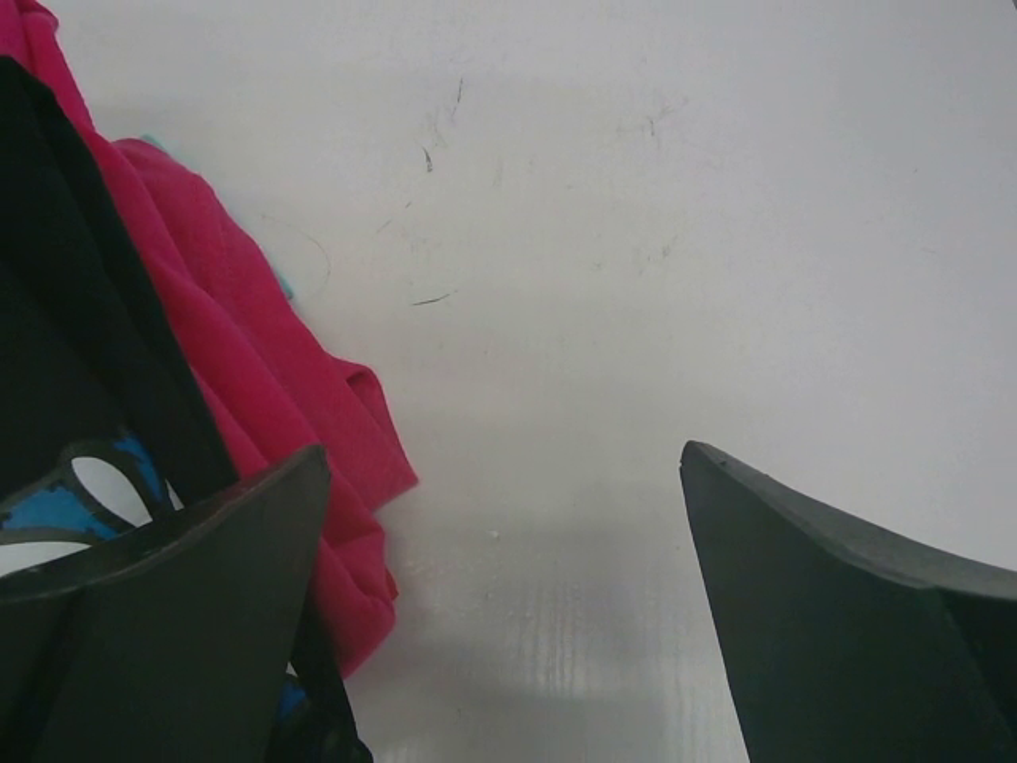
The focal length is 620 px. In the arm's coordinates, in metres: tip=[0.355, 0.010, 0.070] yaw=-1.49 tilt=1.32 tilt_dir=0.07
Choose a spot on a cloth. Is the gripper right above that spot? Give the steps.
Cloth: at (277, 393)
Going straight down, the gripper lands at: (500, 517)
Offset right in the image ≈ -0.060 m
Offset up in the image ≈ 0.022 m
Image right, in the arm's axes = (cos(yaw), sin(yaw)) = (cos(-1.49), sin(-1.49)) = (0.081, -0.997)
Image up, in the arm's axes = (-sin(yaw), cos(yaw)) = (0.997, 0.081)
Move = offset right × image right + offset up × image up = -0.060 × (0.081, -0.997) + 0.022 × (0.997, 0.081) = (0.017, 0.062) m
Goal = tip + move = (0.355, 0.010) + (0.017, 0.062) = (0.372, 0.072) m
Length of the move = √(0.017² + 0.062²) = 0.064 m
Lined up (within 0.02 m)? 0.064 ≥ 0.02, so no
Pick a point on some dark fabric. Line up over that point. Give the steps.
Dark fabric: at (65, 247)
Going straight down, the gripper lands at: (500, 517)
Offset right in the image ≈ -0.088 m
Offset up in the image ≈ 0.029 m
Image right, in the arm's axes = (cos(yaw), sin(yaw)) = (cos(-1.49), sin(-1.49)) = (0.081, -0.997)
Image up, in the arm's axes = (-sin(yaw), cos(yaw)) = (0.997, 0.081)
Move = offset right × image right + offset up × image up = -0.088 × (0.081, -0.997) + 0.029 × (0.997, 0.081) = (0.022, 0.090) m
Goal = tip + move = (0.355, 0.010) + (0.022, 0.090) = (0.377, 0.100) m
Length of the move = √(0.022² + 0.090²) = 0.093 m
Lined up before the move (within 0.02 m)? 0.093 ≥ 0.02, so no
